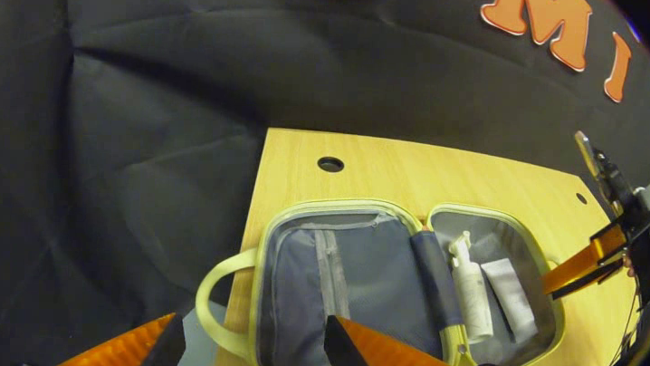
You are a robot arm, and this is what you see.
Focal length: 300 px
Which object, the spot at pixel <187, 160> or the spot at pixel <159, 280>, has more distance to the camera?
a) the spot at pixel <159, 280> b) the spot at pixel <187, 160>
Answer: a
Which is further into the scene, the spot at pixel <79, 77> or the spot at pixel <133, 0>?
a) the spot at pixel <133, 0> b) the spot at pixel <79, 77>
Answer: b
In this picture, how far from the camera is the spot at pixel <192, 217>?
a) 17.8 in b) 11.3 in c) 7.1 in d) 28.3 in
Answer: d
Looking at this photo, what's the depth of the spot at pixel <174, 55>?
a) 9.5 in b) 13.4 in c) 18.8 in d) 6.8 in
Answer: c
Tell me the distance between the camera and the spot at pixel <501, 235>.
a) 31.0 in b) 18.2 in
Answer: b
